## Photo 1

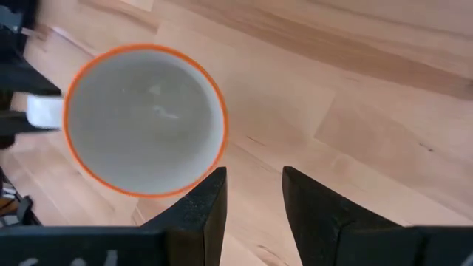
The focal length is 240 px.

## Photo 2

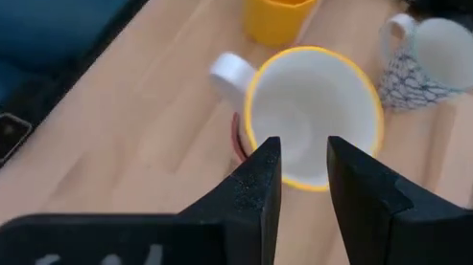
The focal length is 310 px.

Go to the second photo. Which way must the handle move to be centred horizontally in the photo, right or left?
Left.
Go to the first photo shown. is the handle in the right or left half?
Left.
